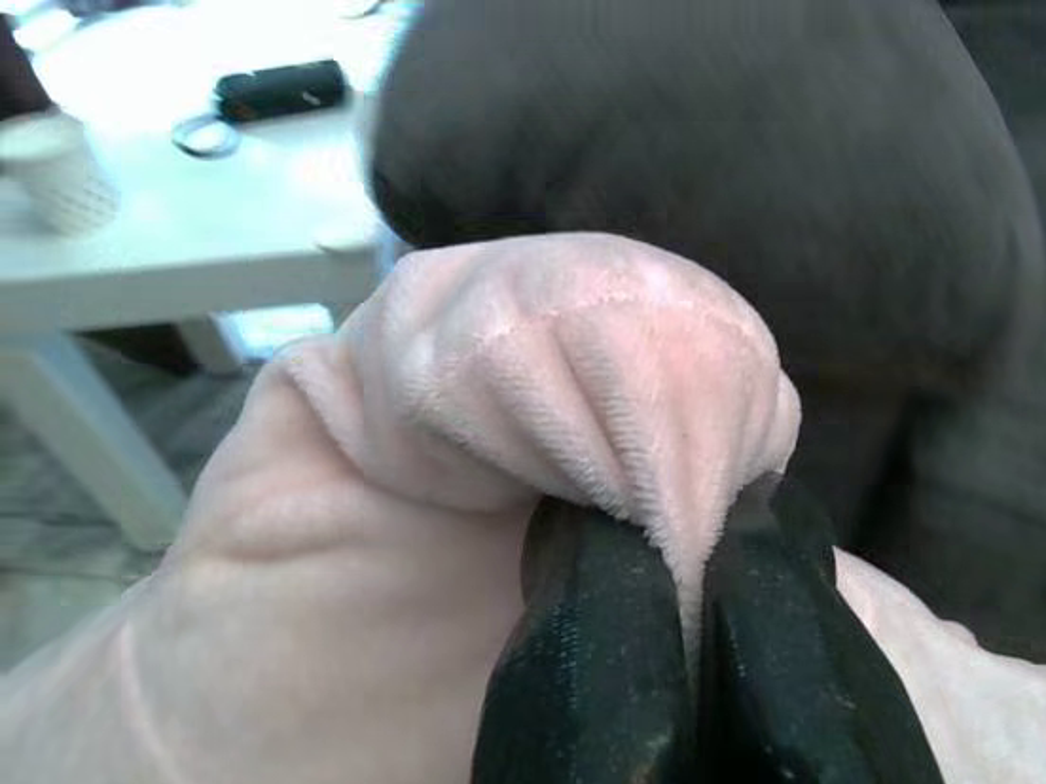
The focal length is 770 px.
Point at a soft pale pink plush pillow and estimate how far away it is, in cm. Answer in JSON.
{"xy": [476, 436], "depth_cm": 7.8}
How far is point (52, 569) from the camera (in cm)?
84.3
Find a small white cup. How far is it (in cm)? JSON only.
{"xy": [59, 173], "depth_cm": 56.5}
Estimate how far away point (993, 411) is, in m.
0.333
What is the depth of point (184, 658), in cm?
11.8
